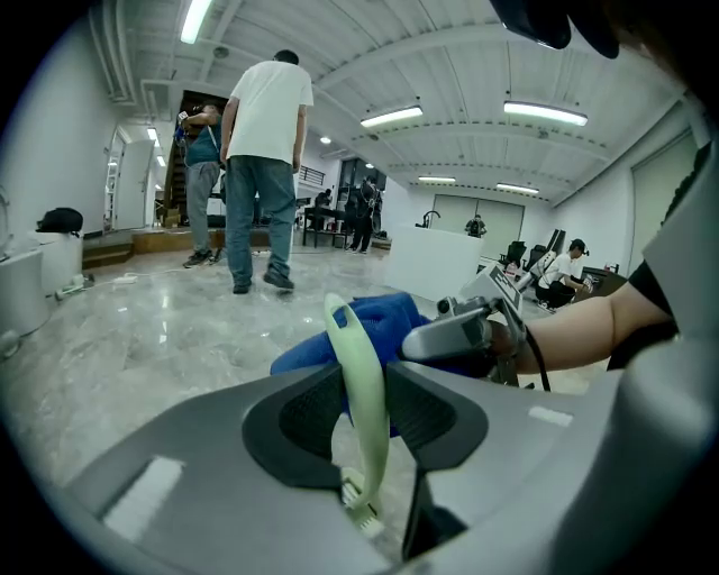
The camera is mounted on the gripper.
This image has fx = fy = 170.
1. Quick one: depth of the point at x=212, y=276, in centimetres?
108.6 cm or so.
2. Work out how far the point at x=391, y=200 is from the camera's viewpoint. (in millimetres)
Depth: 6736 mm.
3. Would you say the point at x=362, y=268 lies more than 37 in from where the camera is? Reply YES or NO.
YES
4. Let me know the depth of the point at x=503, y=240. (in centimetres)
505.3 cm from the camera.
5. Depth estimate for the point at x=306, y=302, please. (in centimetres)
It's roughly 97.2 cm from the lens.
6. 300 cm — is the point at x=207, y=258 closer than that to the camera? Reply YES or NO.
YES
